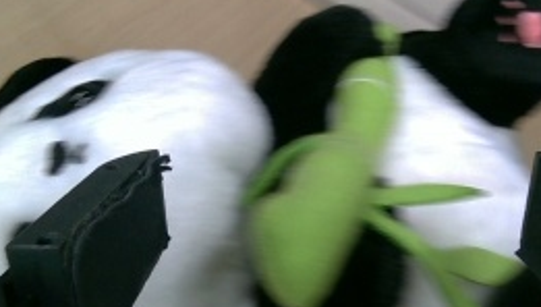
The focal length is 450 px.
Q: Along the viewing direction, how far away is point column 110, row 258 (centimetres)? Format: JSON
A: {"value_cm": 7.5}
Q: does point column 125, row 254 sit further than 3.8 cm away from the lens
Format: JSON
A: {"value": true}
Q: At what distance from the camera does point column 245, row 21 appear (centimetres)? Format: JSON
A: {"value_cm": 30.2}
